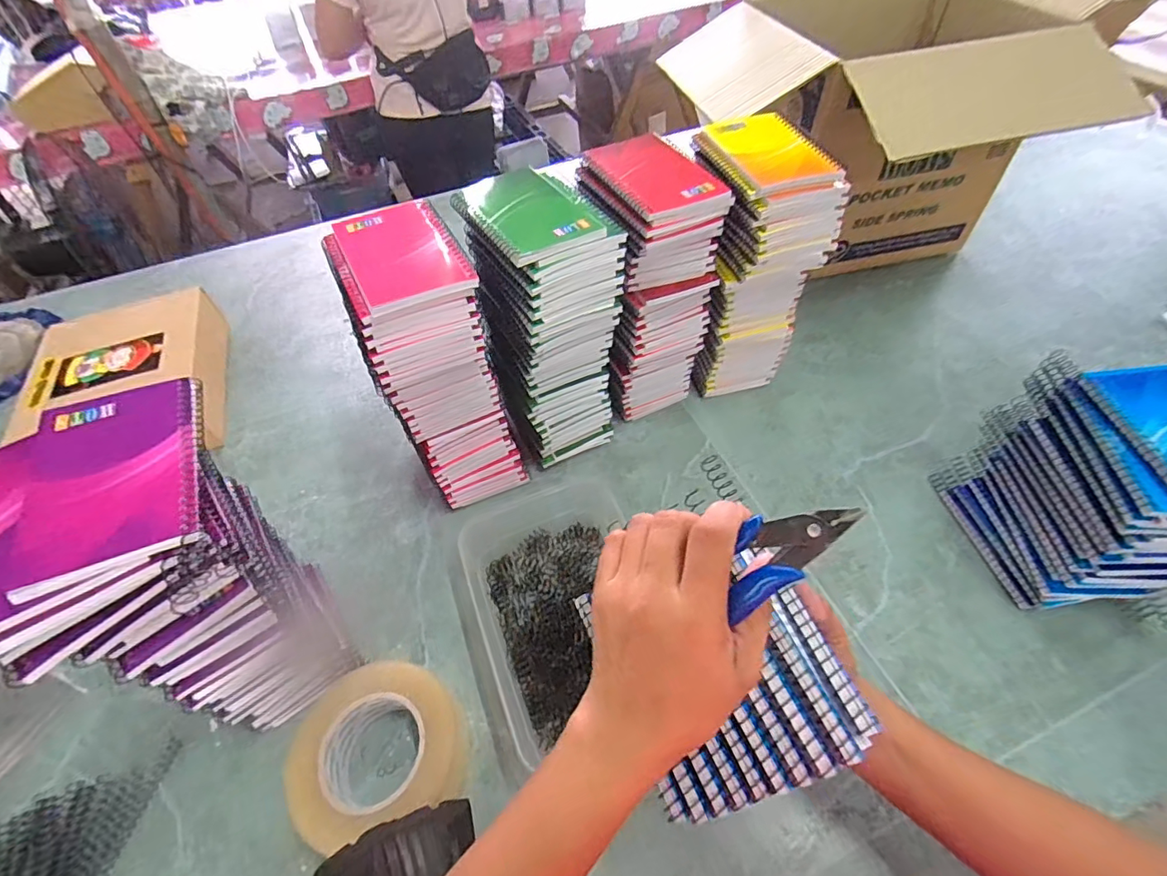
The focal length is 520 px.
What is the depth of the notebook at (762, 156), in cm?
48.4
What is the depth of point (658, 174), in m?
0.466
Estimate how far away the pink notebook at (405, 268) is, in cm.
41.5
